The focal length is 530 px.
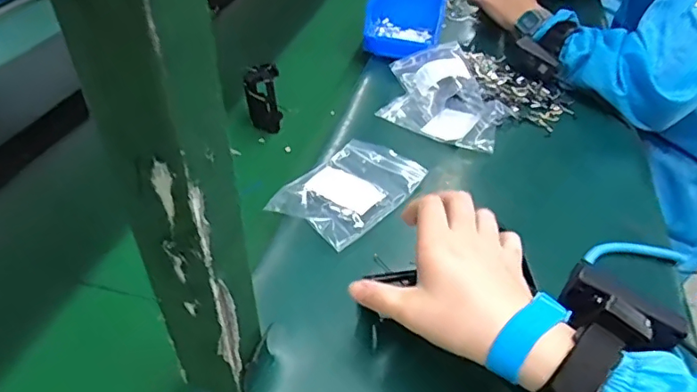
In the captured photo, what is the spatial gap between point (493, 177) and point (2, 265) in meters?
0.530

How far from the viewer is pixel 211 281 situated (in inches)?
10.81

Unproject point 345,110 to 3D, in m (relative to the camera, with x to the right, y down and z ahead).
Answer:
(-0.004, -0.107, 0.670)

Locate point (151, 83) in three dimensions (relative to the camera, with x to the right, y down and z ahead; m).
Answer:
(-0.075, -0.043, 0.201)

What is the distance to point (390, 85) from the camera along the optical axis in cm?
71.9

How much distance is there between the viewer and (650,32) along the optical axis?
0.678m

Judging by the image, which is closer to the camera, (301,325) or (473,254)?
(473,254)

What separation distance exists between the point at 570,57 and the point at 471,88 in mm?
182

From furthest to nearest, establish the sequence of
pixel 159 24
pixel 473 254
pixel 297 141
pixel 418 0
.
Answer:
pixel 418 0 > pixel 297 141 > pixel 473 254 > pixel 159 24

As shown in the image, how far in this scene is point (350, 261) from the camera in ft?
1.529

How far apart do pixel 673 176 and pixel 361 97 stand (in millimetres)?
538

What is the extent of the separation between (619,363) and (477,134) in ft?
1.176

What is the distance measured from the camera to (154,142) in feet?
0.721

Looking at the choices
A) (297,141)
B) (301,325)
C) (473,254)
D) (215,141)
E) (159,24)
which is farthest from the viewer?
(297,141)

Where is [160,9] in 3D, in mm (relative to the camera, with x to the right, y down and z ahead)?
(-66, -66, 187)

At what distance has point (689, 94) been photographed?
63.0cm

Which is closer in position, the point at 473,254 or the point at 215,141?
the point at 215,141

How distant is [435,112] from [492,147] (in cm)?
9.3

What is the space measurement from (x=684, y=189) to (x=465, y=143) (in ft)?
1.566

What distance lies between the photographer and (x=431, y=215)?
38.7 centimetres

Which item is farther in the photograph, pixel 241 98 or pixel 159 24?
pixel 241 98

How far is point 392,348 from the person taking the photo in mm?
410

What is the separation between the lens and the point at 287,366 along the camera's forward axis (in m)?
0.380
